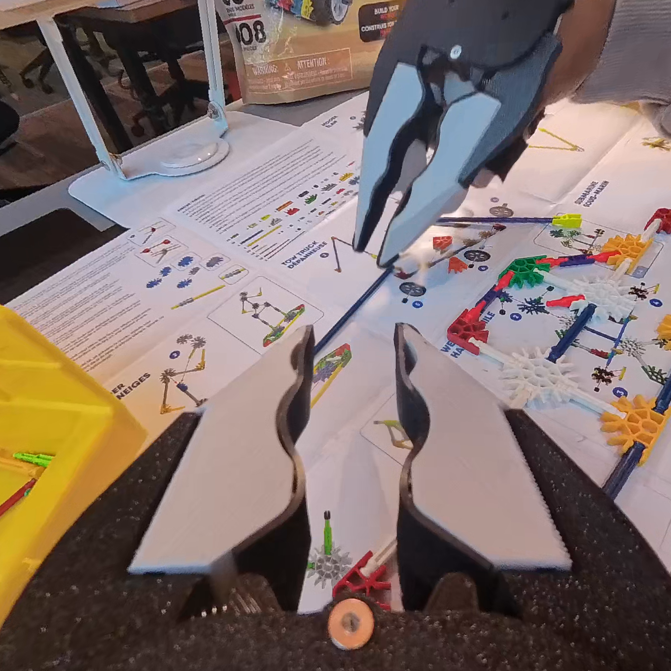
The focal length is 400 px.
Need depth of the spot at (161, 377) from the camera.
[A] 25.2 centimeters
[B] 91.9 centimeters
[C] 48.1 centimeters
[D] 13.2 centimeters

A

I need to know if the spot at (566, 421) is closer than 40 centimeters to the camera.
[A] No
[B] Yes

B

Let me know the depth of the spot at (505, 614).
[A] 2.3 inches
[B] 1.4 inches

A

